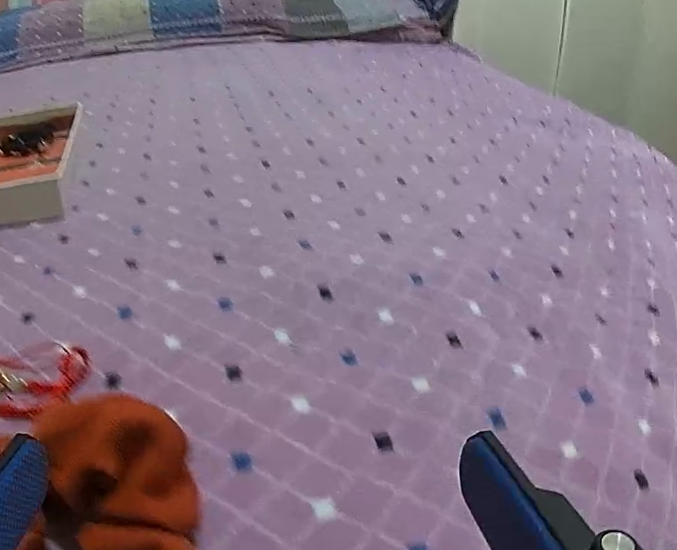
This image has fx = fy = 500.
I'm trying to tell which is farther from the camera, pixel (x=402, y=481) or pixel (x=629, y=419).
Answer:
pixel (x=629, y=419)
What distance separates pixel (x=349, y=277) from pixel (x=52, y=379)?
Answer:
approximately 6.5 in
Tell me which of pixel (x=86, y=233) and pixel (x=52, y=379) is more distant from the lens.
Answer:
pixel (x=86, y=233)
